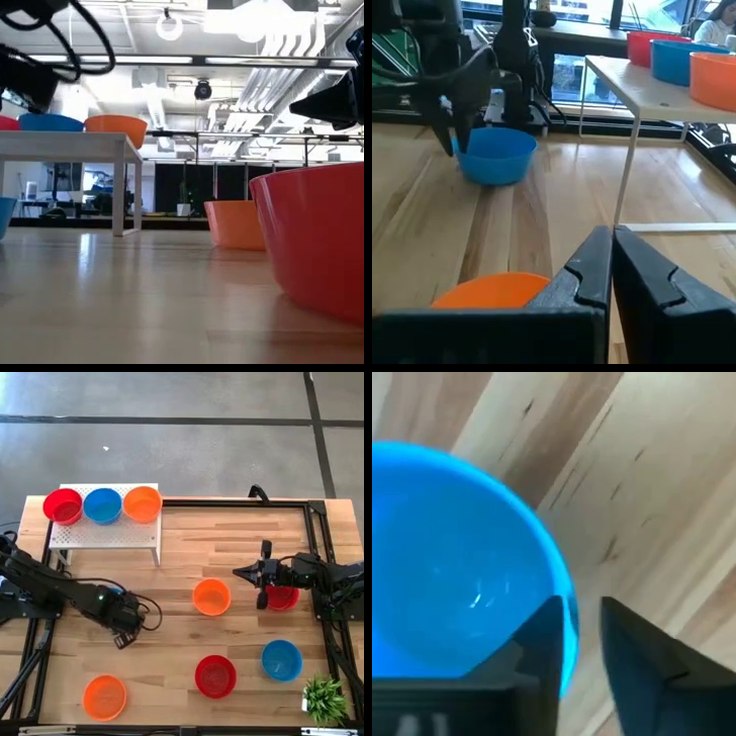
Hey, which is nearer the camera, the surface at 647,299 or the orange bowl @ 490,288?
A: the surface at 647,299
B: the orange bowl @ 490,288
A
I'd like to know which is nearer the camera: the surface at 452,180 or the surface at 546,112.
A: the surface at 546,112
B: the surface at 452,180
B
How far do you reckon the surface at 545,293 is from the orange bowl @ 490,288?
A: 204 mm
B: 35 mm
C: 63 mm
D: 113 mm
A
